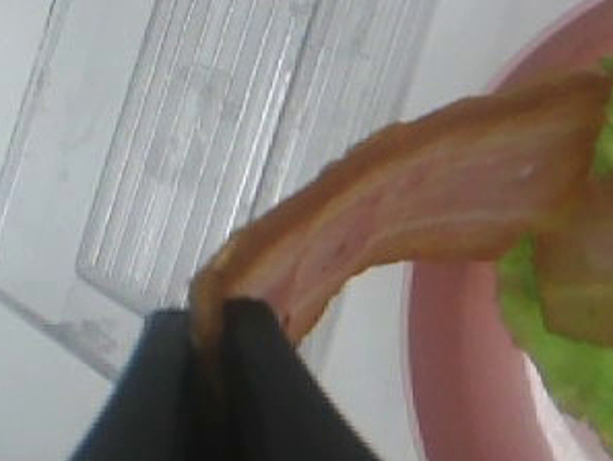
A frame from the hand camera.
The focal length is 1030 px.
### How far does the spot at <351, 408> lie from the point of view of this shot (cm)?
Approximately 36.8 cm.

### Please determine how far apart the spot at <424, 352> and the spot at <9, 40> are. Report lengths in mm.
Approximately 286 mm.

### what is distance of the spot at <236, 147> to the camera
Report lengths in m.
Approximately 0.406 m.

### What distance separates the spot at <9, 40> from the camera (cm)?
Approximately 49.8 cm.

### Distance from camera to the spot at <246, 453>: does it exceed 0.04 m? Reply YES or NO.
YES.

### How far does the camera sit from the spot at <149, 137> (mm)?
Approximately 433 mm.

